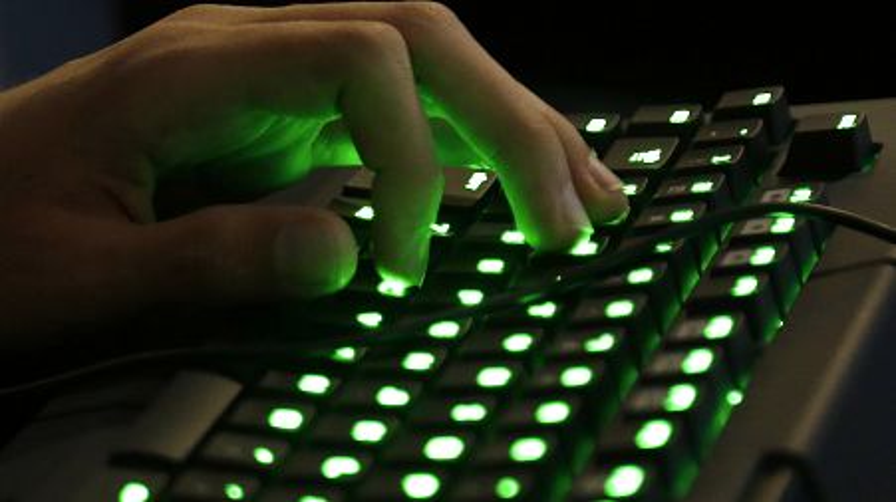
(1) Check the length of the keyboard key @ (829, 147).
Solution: 0.018 m
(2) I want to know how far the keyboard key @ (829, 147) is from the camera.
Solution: 0.467 m
